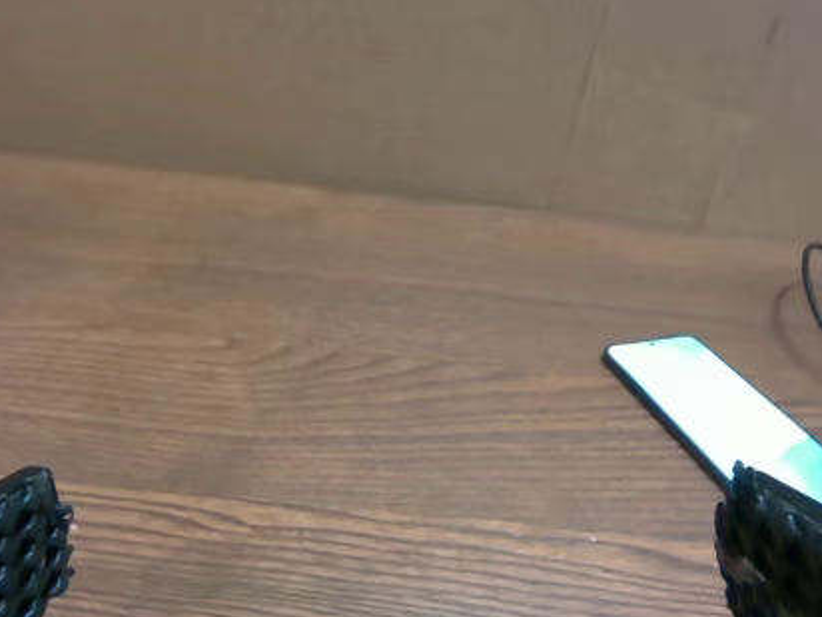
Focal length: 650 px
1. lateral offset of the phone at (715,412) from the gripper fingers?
19.9 cm right
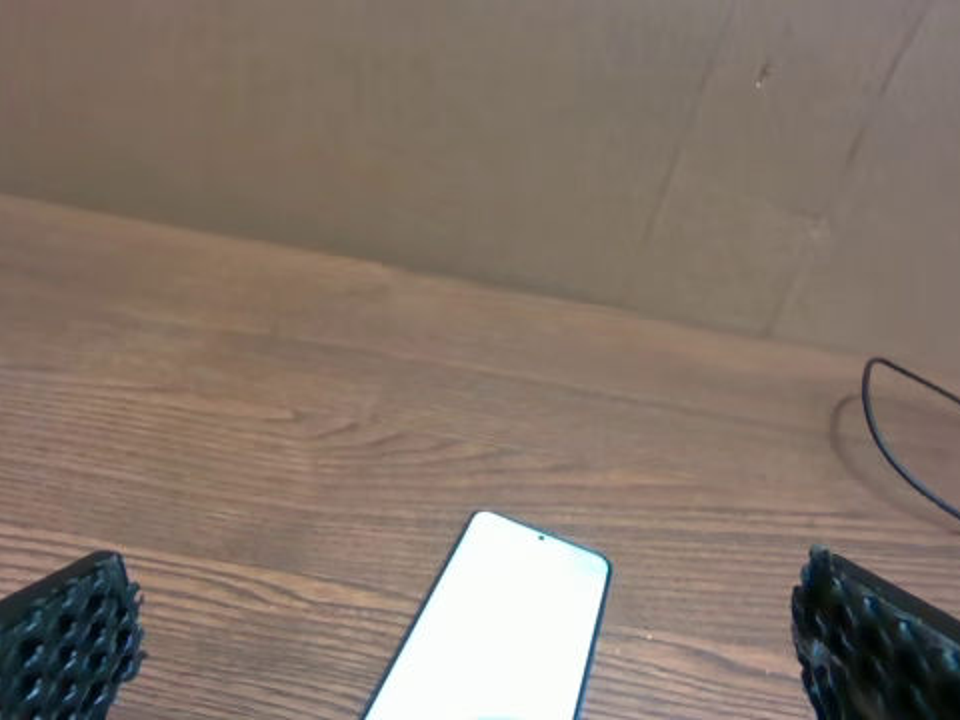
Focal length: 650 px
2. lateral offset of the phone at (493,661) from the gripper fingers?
1.9 cm right
